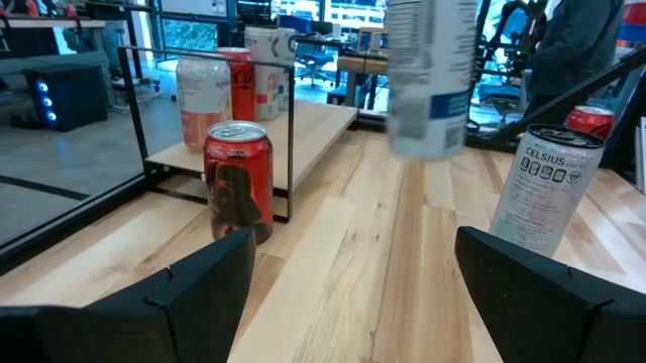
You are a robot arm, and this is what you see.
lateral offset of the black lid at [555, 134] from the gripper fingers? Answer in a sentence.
That's 17.4 centimetres right.
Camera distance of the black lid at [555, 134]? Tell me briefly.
About 26.0 centimetres from the camera.
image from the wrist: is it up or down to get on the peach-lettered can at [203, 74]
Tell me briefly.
Direction: up.
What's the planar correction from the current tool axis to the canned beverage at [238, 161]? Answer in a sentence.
Go 8.6 centimetres left and 2.4 centimetres down.
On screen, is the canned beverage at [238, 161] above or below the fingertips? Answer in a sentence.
The canned beverage at [238, 161] appears above the fingertips in the image.
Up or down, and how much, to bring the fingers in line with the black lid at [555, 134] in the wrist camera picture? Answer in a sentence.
Moving 0.3 centimetres up aligns it.
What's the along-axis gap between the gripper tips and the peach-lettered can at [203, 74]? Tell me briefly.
Roughly 30.6 centimetres ahead of the tips.
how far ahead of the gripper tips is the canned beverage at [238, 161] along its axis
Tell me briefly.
Roughly 17.5 centimetres.
